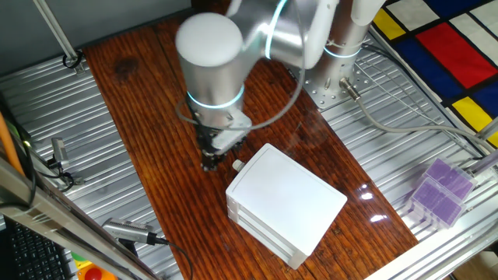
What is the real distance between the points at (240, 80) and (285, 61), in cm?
8.7
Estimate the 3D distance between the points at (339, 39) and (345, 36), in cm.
1.9
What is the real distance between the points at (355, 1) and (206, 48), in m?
0.565
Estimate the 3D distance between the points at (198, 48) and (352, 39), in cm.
66.9
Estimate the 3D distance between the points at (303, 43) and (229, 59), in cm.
13.2
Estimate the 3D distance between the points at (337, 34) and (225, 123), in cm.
53.6
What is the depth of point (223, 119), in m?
0.640
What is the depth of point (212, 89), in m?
0.553
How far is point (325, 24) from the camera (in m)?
0.556
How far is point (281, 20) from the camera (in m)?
0.562
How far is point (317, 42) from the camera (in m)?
0.557
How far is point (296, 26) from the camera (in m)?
0.557
